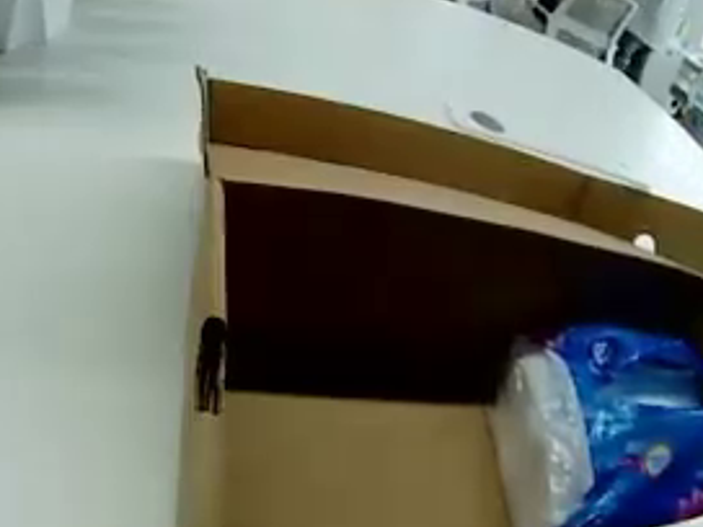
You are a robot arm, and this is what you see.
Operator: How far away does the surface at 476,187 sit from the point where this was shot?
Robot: About 37.6 cm.
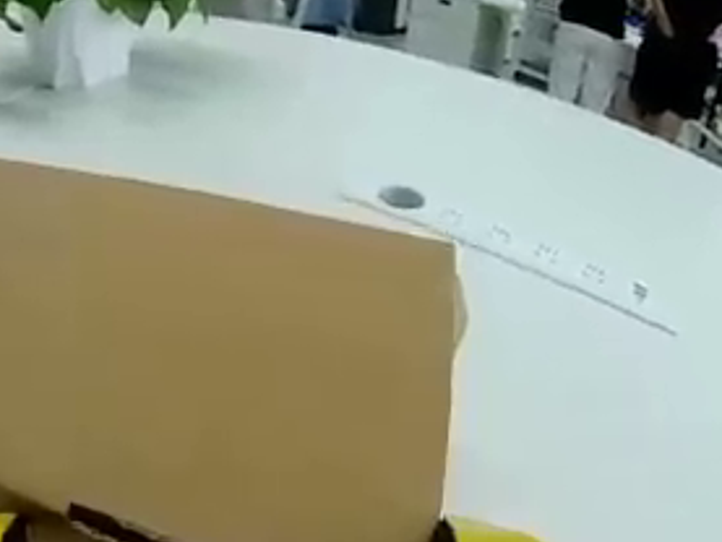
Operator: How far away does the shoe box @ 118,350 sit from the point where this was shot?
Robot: About 13.4 cm.
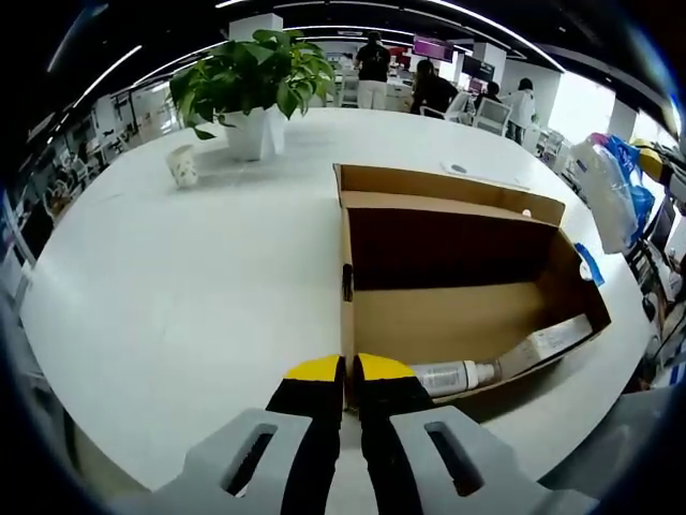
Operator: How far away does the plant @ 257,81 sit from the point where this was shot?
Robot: About 28.8 cm.
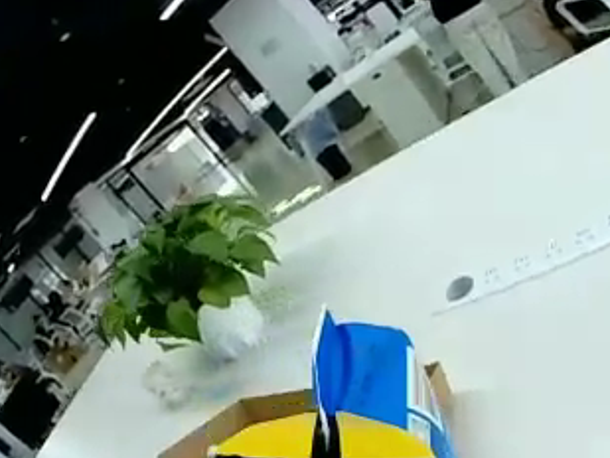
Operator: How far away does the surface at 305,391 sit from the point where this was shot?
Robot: About 46.4 cm.
